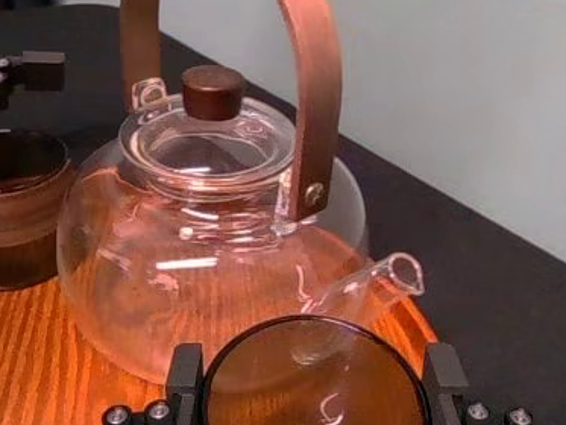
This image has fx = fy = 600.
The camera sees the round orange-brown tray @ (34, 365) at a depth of 27.2 cm.
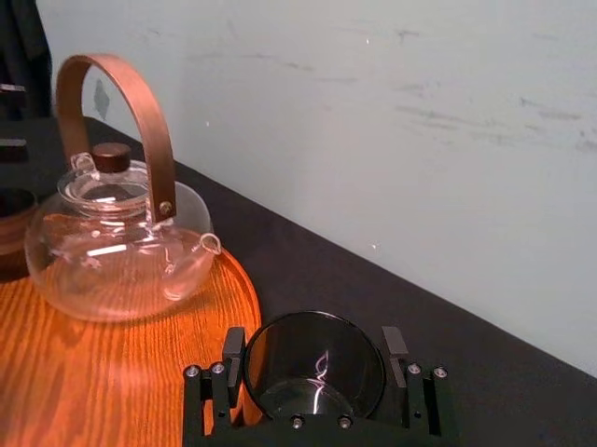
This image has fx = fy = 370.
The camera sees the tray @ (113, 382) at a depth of 24.3 cm.
